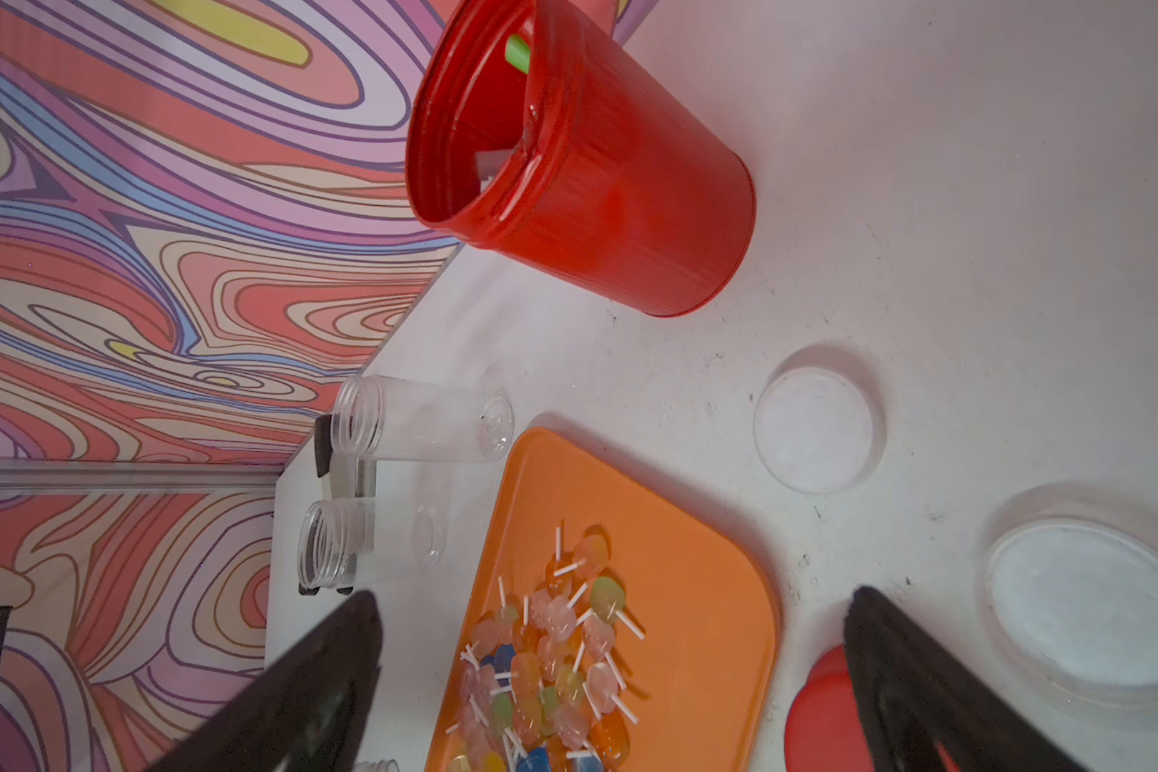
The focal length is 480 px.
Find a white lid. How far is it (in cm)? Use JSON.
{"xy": [819, 424], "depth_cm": 21.7}
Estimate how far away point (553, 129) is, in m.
0.178
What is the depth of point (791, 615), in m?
0.222
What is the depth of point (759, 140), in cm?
28.4
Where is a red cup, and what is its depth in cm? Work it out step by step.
Position in the image: (619, 198)
Endpoints: (494, 250), (650, 76)
Apparent size = √((650 − 494)² + (250 − 76)²) = 234 px
True size ≈ 10.1 cm
Distance = focal length × true size ÷ apparent size = 480 × 10.1 ÷ 234 = 20.7 cm
